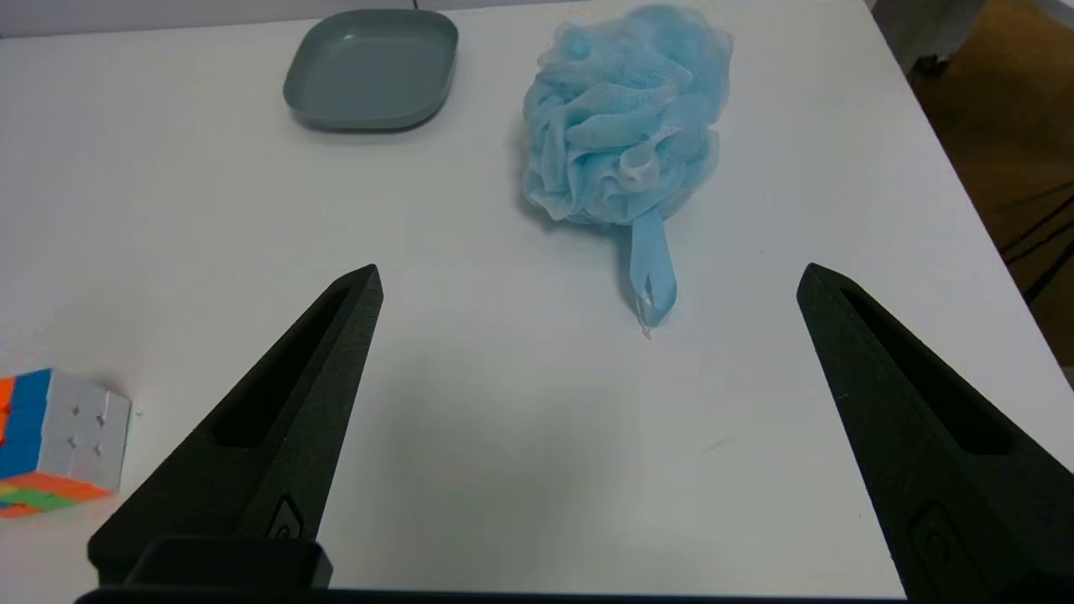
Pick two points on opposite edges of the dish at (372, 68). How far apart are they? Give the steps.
Physical span: about 13.1 cm
Edge pixels: (288, 70), (453, 70)
Apparent span = 453 - 288 = 165 px
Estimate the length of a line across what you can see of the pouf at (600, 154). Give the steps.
Physical span: about 11.4 cm
Edge pixels: (528, 142), (711, 174)
Apparent span = sqrt((711 - 528)^2 + (174 - 142)^2) = 186 px
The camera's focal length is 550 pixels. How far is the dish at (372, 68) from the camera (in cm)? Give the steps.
Distance from the camera = focal length * physical span / apparent span = 550 * 13.1 / 165 = 43.7 cm
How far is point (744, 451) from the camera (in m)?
0.294
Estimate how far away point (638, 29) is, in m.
0.320
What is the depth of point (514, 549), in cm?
27.6
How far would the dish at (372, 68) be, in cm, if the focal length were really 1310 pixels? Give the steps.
Distance from the camera = focal length * physical span / apparent span = 1310 * 13.1 / 165 = 104.0 cm
